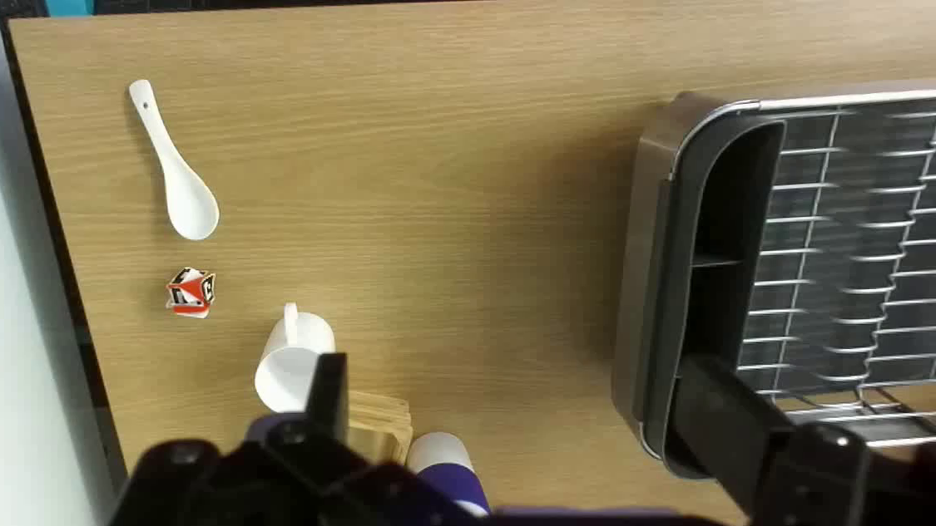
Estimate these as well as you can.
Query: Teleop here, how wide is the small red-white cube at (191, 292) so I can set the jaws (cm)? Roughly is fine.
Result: Maybe 4 cm.
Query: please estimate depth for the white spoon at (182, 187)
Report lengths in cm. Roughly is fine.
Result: Its depth is about 54 cm.
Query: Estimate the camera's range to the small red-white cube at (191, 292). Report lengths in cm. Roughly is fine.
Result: That's 56 cm.
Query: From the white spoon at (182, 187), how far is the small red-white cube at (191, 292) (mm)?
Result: roughly 94 mm
